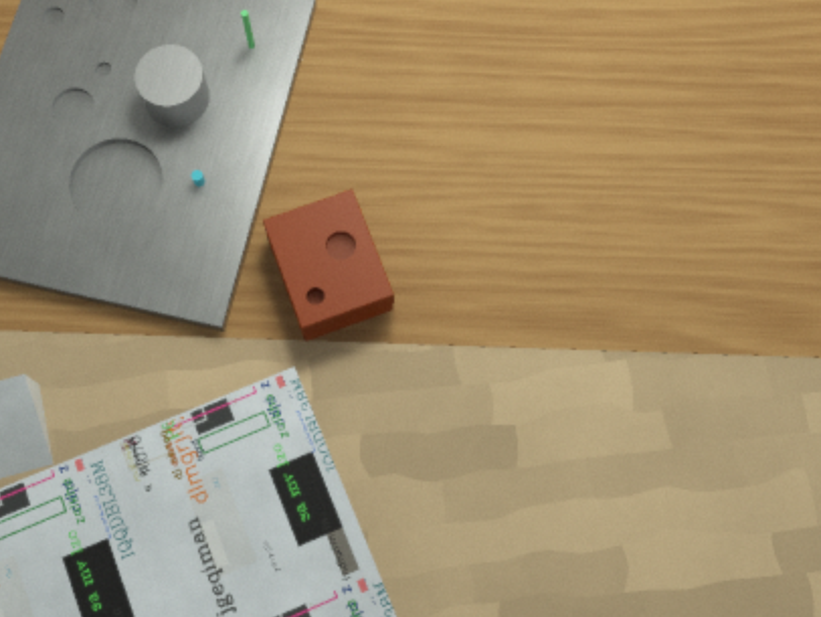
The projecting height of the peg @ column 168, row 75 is 29 millimeters.
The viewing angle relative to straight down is 15°.
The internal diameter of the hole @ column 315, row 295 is 10 millimeters.
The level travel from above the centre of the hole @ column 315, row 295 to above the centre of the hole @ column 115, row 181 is 138 millimeters.
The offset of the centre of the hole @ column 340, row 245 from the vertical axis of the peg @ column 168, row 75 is 139 millimeters.
